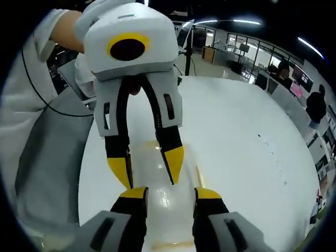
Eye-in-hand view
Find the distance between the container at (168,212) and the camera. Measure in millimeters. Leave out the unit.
178
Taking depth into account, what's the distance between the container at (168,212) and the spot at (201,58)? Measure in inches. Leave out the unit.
213.8
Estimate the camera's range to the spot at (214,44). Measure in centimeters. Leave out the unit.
339.0
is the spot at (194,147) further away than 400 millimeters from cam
no
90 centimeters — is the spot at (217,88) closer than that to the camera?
yes
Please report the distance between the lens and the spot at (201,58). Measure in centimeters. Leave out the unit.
401.6
